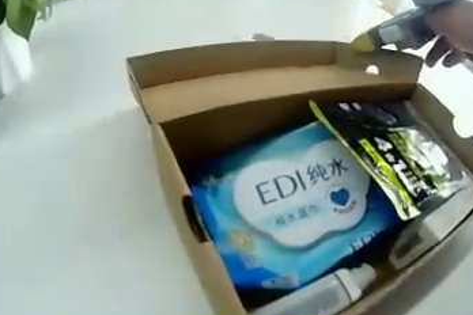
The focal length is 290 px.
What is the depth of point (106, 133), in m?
0.285
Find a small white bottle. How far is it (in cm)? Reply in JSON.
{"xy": [328, 296], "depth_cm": 18.4}
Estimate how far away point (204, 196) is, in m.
0.216
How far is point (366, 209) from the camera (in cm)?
20.9
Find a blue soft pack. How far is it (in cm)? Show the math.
Pixel: (288, 202)
Edge pixels: (263, 141), (326, 270)
Size in pixels = sqrt((326 - 263)^2 + (270 - 141)^2) = 144 px
Real size: about 11.3 cm
Distance = focal length * real size / size in pixels = 290 * 11.3 / 144 = 22.8 cm
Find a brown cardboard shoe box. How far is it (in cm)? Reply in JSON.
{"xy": [239, 103], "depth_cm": 19.6}
